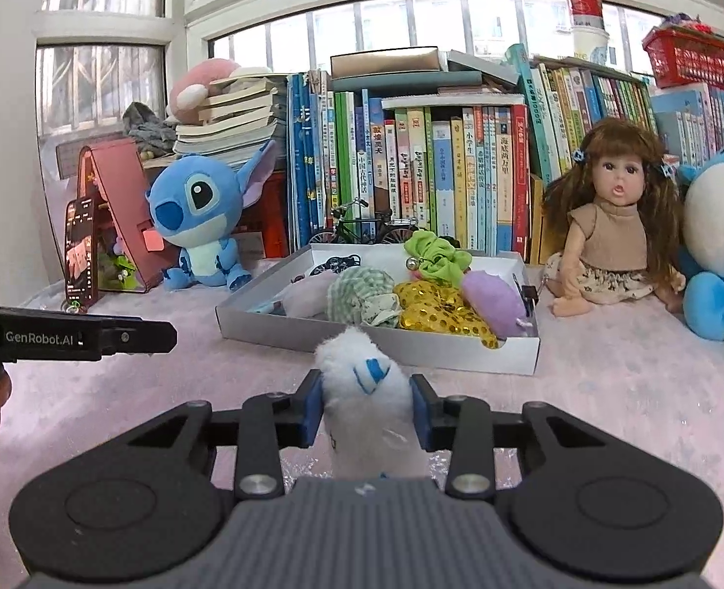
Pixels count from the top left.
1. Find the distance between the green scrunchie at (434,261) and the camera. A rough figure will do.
That's 37 cm.
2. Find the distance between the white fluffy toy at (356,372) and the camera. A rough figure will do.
That's 14 cm.
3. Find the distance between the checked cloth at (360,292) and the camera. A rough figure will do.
That's 33 cm.
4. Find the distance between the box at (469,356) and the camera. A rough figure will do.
That's 27 cm.
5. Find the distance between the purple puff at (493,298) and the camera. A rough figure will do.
That's 29 cm.
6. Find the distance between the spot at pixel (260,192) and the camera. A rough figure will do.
That's 47 cm.
